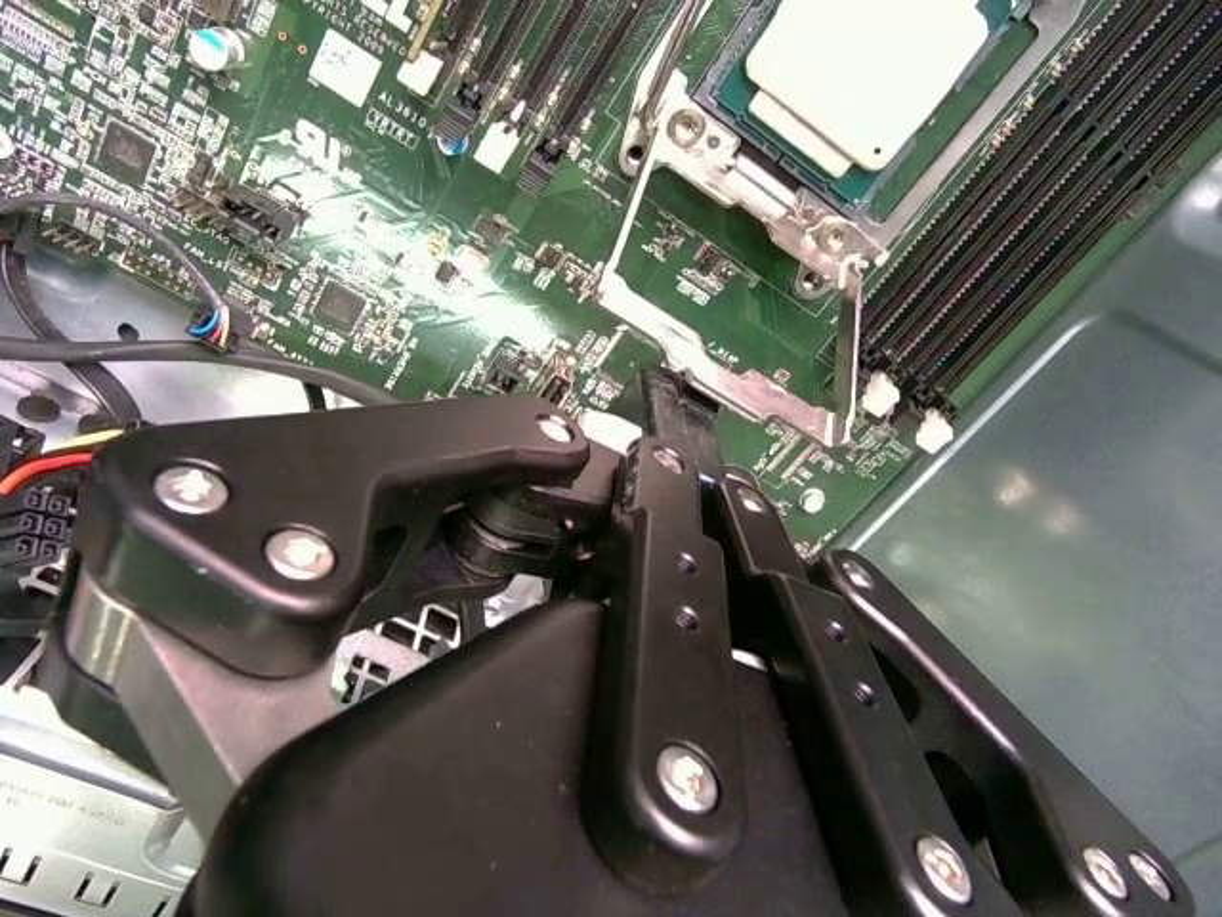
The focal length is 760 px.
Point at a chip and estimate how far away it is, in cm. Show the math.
Location: (125, 153)
Endpoints: (114, 177), (136, 132)
Span in pixels = √((136 − 114)² + (177 − 132)²) = 50 px
Real span ≈ 1.2 cm
Distance = focal length × real span ÷ span in pixels = 760 × 1.2 ÷ 50 = 18.2 cm
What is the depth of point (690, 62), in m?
0.171
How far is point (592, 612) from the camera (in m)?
0.088
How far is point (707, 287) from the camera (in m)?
0.199
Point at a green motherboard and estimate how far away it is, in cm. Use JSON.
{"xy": [405, 268], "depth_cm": 19.4}
